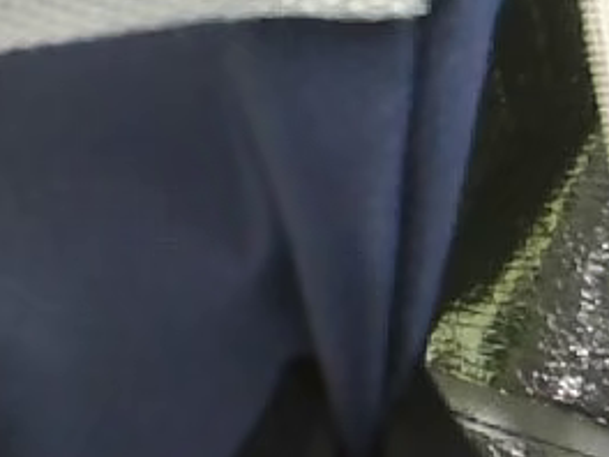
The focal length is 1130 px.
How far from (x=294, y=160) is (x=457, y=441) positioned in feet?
0.097

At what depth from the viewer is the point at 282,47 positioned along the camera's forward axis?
10.4 centimetres

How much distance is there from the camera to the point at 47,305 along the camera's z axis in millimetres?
133

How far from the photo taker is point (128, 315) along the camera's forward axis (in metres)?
0.129

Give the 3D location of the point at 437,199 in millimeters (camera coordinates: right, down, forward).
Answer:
(12, -3, 103)

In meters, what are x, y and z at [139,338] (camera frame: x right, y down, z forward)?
(-0.018, 0.012, 0.129)

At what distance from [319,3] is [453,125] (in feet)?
0.053

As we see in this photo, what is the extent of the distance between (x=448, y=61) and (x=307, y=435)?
0.035 meters

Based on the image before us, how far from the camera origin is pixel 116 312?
12.9 cm

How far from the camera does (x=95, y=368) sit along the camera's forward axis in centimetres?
13.3

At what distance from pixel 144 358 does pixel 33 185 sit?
0.023m

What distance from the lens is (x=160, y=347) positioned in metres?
0.128

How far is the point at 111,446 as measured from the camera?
136 mm

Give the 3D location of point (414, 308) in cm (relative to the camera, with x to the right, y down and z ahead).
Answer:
(1.0, 0.7, 10.5)

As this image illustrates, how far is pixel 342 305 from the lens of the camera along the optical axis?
0.106m

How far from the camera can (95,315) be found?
13.1 cm

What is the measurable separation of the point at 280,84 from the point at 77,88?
0.029 m

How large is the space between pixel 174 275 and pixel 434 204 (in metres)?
0.035
